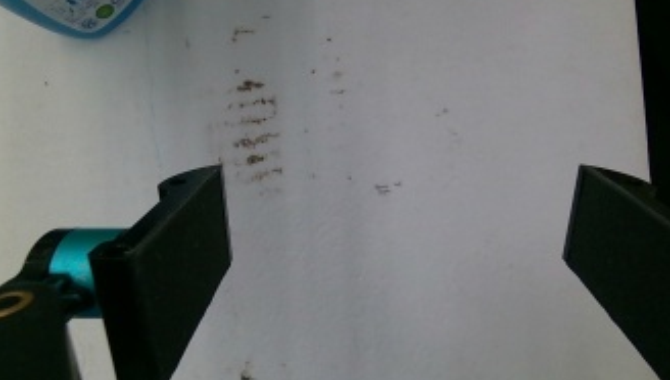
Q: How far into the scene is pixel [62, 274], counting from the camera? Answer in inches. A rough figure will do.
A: Close to 3 inches.
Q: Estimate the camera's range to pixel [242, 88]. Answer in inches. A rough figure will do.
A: It's about 11 inches away.
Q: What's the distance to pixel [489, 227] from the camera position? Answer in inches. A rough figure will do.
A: Close to 11 inches.
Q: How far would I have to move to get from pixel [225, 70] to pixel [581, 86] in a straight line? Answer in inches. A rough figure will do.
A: Close to 9 inches.
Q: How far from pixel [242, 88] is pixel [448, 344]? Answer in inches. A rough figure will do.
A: Somewhere around 8 inches.
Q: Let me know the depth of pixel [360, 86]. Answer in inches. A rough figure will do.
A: It's about 11 inches away.
